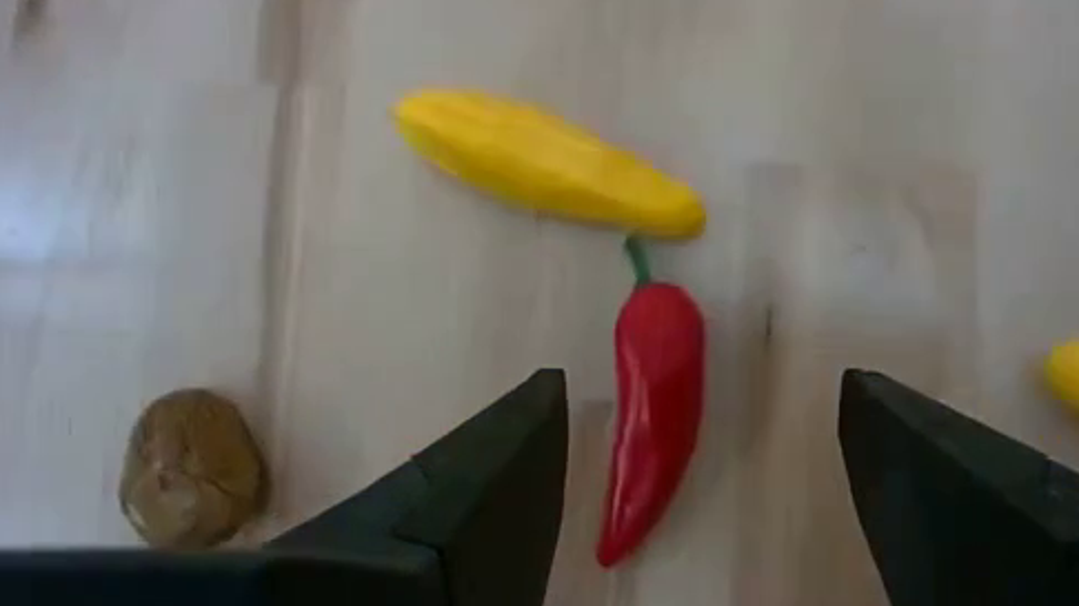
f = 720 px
<question>Sweeping your gaze from the left side of the picture, which of the small red chili near (x=662, y=322) or the yellow pepper near (x=489, y=136) would you notice earlier?</question>
<answer>the yellow pepper</answer>
<question>If the yellow pepper near (x=489, y=136) and the small red chili near (x=662, y=322) swapped places, would the yellow pepper near (x=489, y=136) end up farther right in the picture?</question>
<answer>yes</answer>
<question>After turning the picture upside down, would the small red chili near (x=662, y=322) end up nearer the bottom edge than the yellow pepper near (x=489, y=136)?</question>
<answer>no</answer>
<question>If you crop this photo from the bottom edge upward, is the yellow pepper near (x=489, y=136) the last of the two to be cut away, compared with the small red chili near (x=662, y=322)?</question>
<answer>yes</answer>
